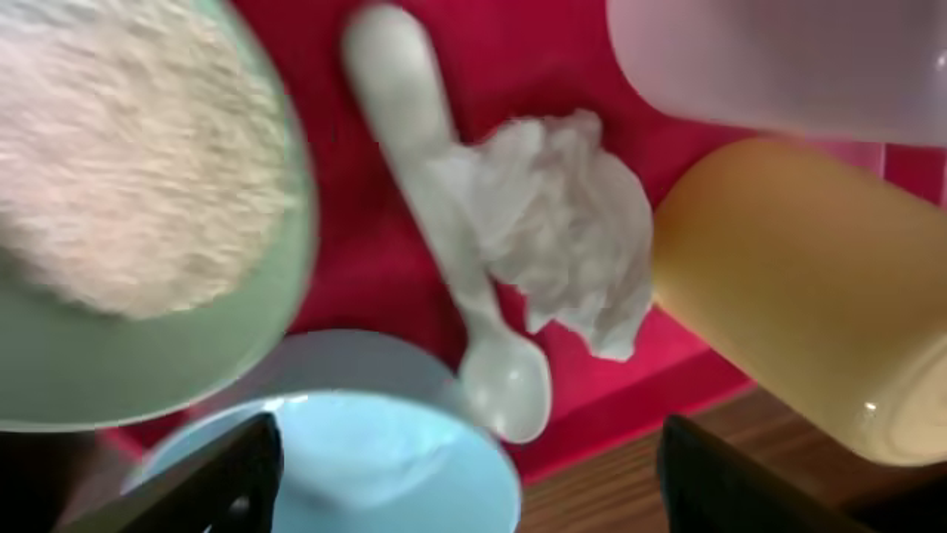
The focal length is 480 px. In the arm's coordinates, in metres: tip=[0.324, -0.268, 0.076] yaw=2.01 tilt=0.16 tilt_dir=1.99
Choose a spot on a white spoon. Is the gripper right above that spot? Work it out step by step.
White spoon: at (446, 252)
Going straight down, the gripper lands at: (438, 276)
Gap right in the picture ≈ 0.003 m
Gap up in the picture ≈ 0.009 m
Picture right, in the arm's axes = (cos(yaw), sin(yaw)) = (cos(2.01), sin(2.01)) = (-0.425, 0.905)
Picture up, in the arm's axes = (-sin(yaw), cos(yaw)) = (-0.905, -0.425)
Move = gap right × picture right + gap up × picture up = 0.003 × (-0.425, 0.905) + 0.009 × (-0.905, -0.425) = (-0.009, -0.001) m
Goal = tip + move = (0.324, -0.268) + (-0.009, -0.001) = (0.315, -0.269) m
Length of the move = √((-0.009)² + (-0.001)²) = 0.009 m
Lined up (within 0.02 m)? 0.009 < 0.02, so yes
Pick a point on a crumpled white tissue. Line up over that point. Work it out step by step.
Crumpled white tissue: at (570, 239)
Going straight down, the gripper lands at: (438, 276)
Gap right in the picture ≈ 0.034 m
Gap up in the picture ≈ 0.023 m
Picture right, in the arm's axes = (cos(yaw), sin(yaw)) = (cos(2.01), sin(2.01)) = (-0.425, 0.905)
Picture up, in the arm's axes = (-sin(yaw), cos(yaw)) = (-0.905, -0.425)
Move = gap right × picture right + gap up × picture up = 0.034 × (-0.425, 0.905) + 0.023 × (-0.905, -0.425) = (-0.035, 0.021) m
Goal = tip + move = (0.324, -0.268) + (-0.035, 0.021) = (0.289, -0.247) m
Length of the move = √((-0.035)² + 0.021²) = 0.041 m
Lined up before the move (within 0.02 m)? 0.041 ≥ 0.02, so no
